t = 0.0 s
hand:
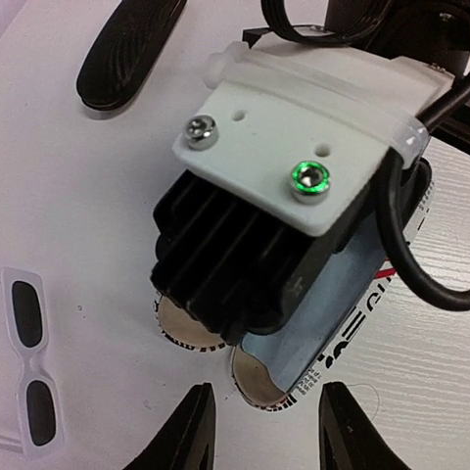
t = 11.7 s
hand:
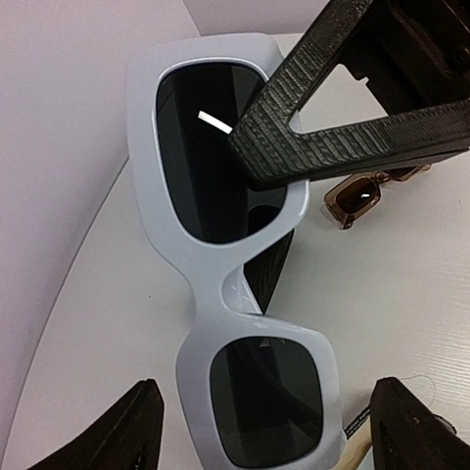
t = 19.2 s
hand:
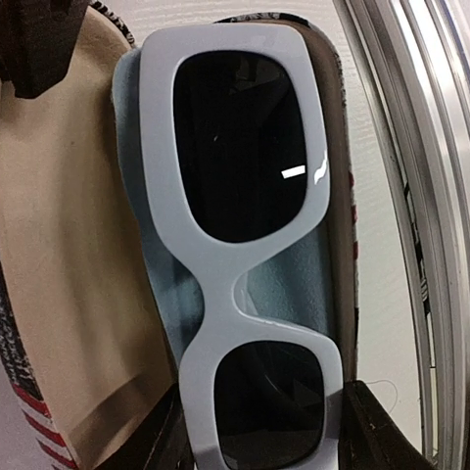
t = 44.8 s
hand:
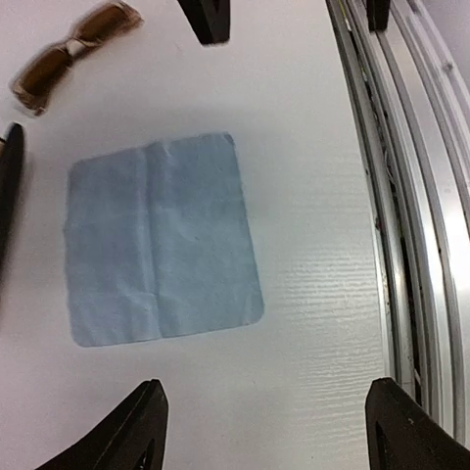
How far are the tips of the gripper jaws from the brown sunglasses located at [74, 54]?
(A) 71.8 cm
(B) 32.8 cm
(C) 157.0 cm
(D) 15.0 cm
B

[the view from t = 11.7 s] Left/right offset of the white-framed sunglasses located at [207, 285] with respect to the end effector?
1.4 cm to the left

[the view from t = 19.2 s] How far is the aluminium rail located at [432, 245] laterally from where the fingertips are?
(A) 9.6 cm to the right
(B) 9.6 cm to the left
A

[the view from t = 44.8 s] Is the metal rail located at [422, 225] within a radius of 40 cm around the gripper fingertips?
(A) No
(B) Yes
B

